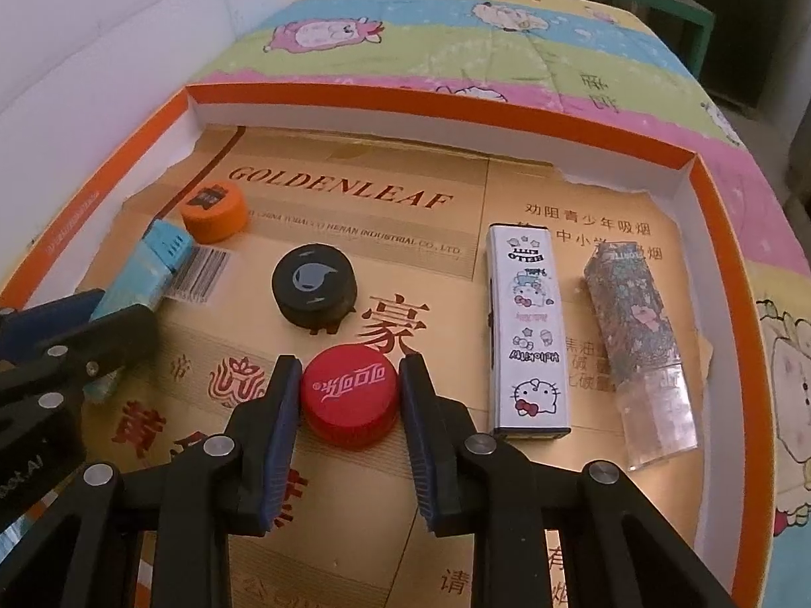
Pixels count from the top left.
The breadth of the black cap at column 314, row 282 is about 29 millimeters.
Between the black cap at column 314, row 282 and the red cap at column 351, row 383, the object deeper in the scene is the black cap.
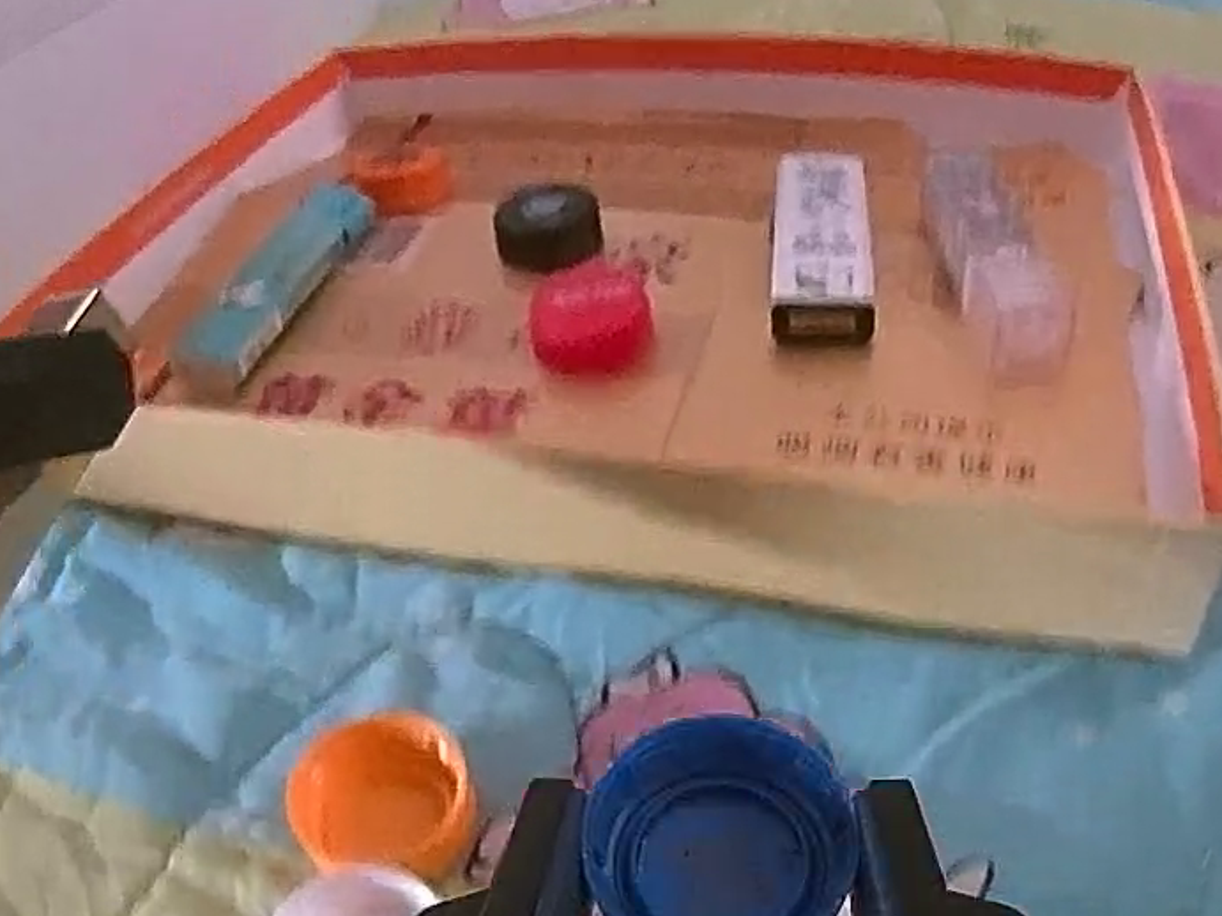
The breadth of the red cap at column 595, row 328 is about 30 millimeters.
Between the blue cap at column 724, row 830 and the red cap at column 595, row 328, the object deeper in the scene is the red cap.
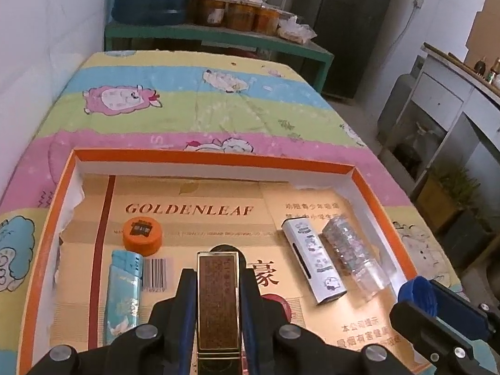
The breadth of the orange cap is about 29 millimeters.
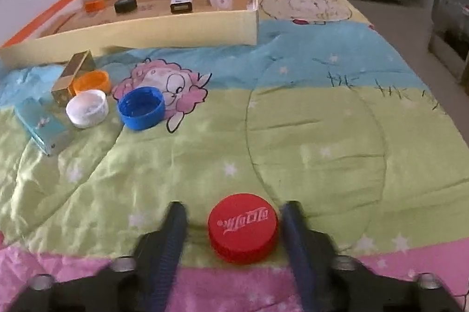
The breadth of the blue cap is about 30 millimeters.
